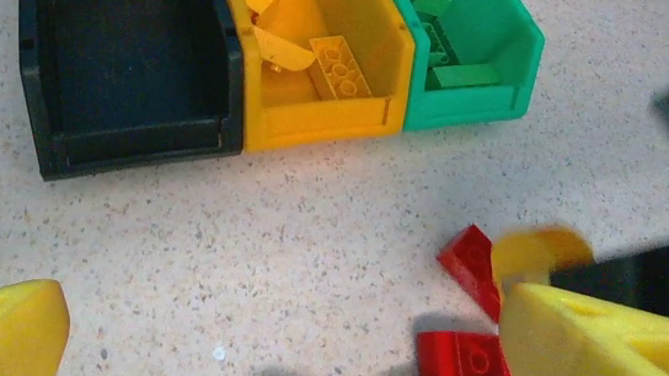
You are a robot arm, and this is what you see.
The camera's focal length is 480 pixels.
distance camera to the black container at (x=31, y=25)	10.2 in
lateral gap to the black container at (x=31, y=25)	5.4 in to the left
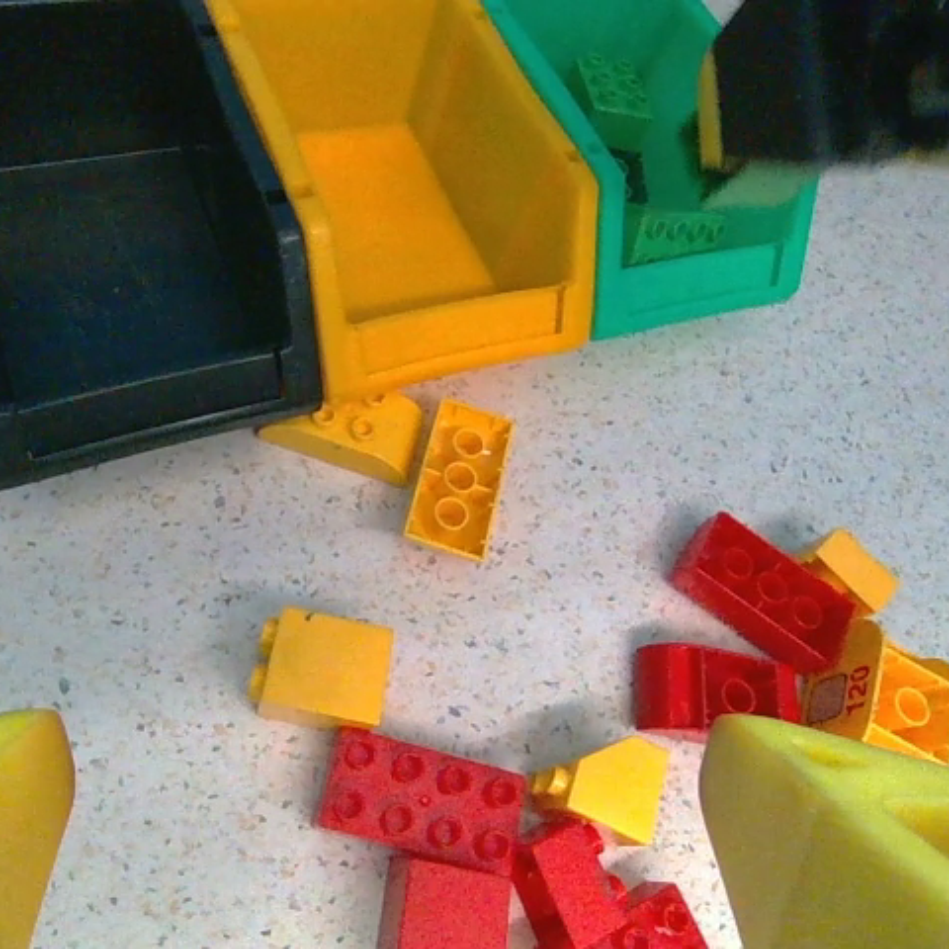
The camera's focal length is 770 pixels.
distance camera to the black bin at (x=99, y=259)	13.1 in
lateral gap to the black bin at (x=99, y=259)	4.9 in to the left
